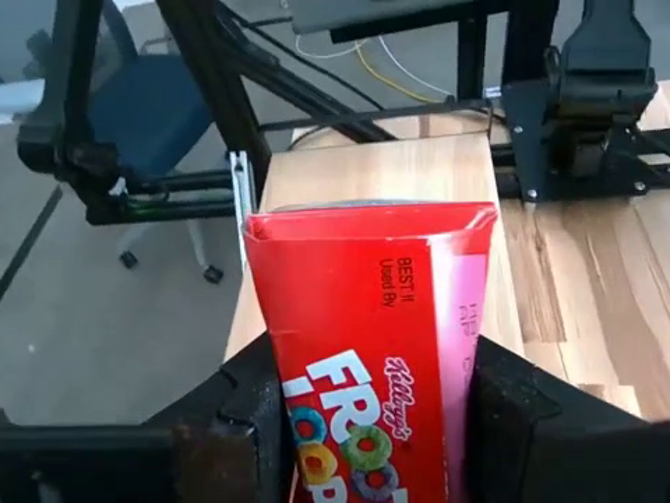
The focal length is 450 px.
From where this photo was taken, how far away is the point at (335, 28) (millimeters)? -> 781 mm
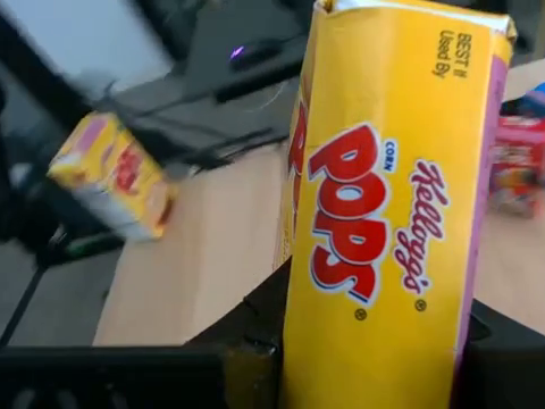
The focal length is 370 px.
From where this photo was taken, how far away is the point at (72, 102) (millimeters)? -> 486 mm
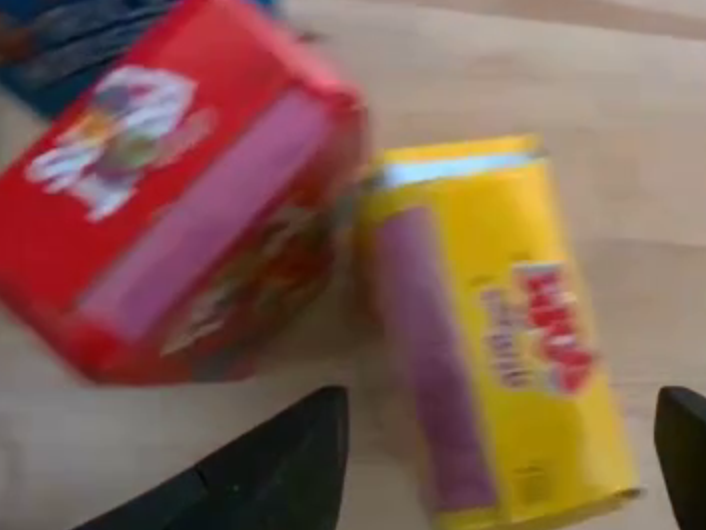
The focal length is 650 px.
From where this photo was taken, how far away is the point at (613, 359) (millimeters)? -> 242 mm
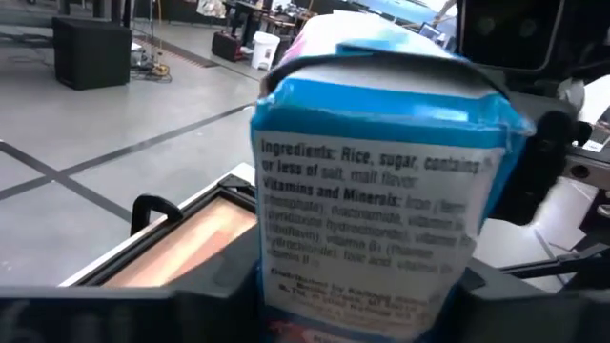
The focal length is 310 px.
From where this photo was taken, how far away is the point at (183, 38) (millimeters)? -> 5491 mm
